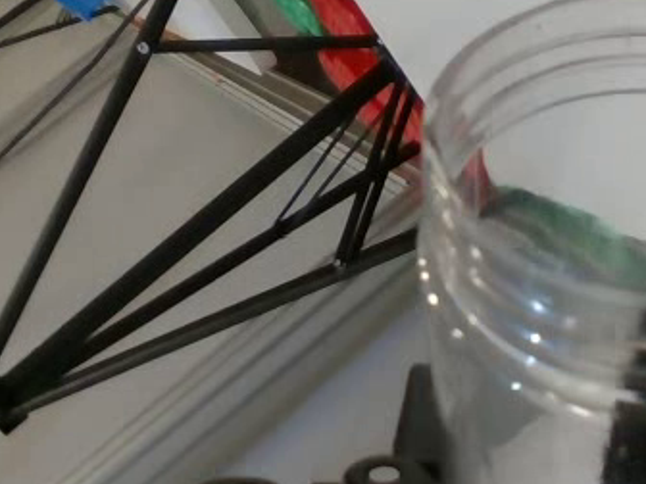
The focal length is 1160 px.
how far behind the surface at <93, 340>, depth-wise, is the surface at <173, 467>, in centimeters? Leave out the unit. 15.2
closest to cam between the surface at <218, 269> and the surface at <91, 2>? surface at <218, 269>
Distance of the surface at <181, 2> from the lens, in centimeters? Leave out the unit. 143.9
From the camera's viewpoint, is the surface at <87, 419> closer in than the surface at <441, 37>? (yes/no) No.
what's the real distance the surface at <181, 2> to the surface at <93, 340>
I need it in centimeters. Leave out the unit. 60.4
